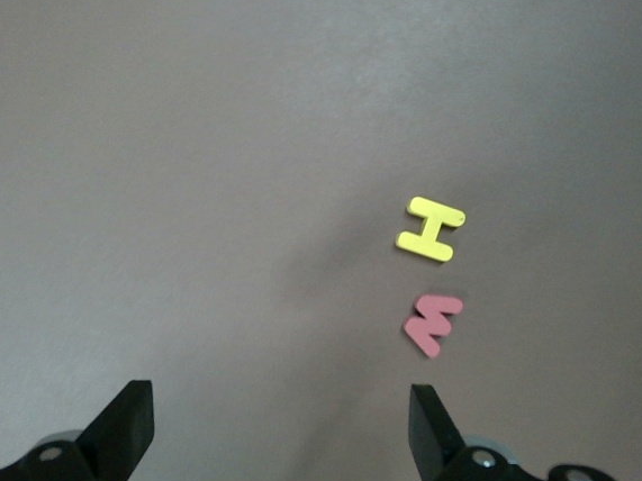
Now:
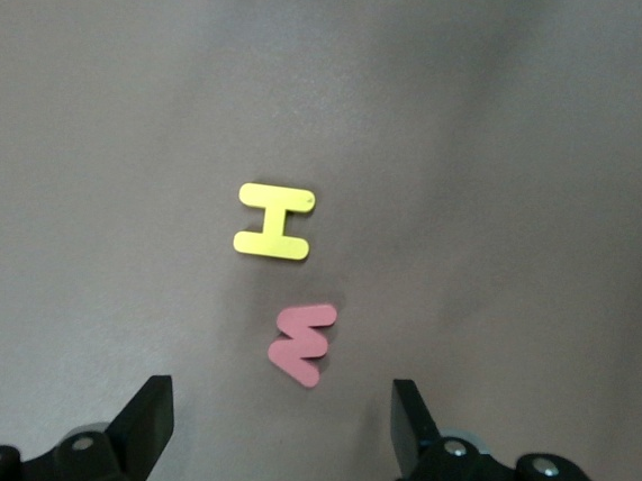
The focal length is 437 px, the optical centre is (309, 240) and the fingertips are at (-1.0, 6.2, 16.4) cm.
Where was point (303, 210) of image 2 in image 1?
[455, 225]
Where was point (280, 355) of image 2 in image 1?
[414, 329]
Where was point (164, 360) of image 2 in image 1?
[311, 327]
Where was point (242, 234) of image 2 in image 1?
[405, 234]
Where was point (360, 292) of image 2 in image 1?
[482, 292]
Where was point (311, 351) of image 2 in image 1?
[438, 330]
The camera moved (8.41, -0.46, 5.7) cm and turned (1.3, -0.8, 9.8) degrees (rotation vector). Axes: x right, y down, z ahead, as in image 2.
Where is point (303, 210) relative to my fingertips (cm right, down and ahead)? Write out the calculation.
In image 1: (455, 225)
Lens distortion: small
With the camera's turn undone = (455, 225) rotated by (-1.3, 0.8, -9.8) degrees = (458, 210)
Disparity in x = 458 - 303 = 155 px
Pixels from centre = 458 - 309 = 149 px
Depth = (focal length × move right - pixels from centre × move ahead) / disparity = (437 × 8.41 - 149 × 5.7) / 155 = (3675.17 - 849.3) / 155 = 2825.87 / 155 = 18.2 cm
Right of the camera = (x - centre x) × depth / focal length = (303 - 309) × 18.2 / 437 = -0.2 cm
Down from the camera = (y - centre y) × depth / focal length = (210 - 240) × 18.2 / 437 = -1.2 cm
From the fingertips = (right, down, depth) - fingertips = (-0.2, -1.2, 18.2) - (-1.0, 6.2, 16.4) = (0.8, -7.4, 1.8) cm
Is that point where the fingertips would close? no
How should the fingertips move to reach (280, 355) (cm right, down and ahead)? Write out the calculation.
In image 1: (414, 329)
Lens distortion: small
With the camera's turn undone = (414, 329) rotated by (-1.3, 0.8, -9.8) degrees = (436, 320)
Disparity in x = 436 - 280 = 156 px
Pixels from centre = 436 - 309 = 127 px
Depth = (focal length × move right - pixels from centre × move ahead) / disparity = (437 × 8.41 - 127 × 5.7) / 156 = (3675.17 - 723.9) / 156 = 2951.27 / 156 = 18.9 cm
Right of the camera = (x - centre x) × depth / focal length = (280 - 309) × 18.9 / 437 = -1.3 cm
Down from the camera = (y - centre y) × depth / focal length = (355 - 240) × 18.9 / 437 = 5.0 cm
From the fingertips = (right, down, depth) - fingertips = (-1.3, 5.0, 18.9) - (-1.0, 6.2, 16.4) = (-0.3, -1.2, 2.5) cm
Is that point where the fingertips would close? no
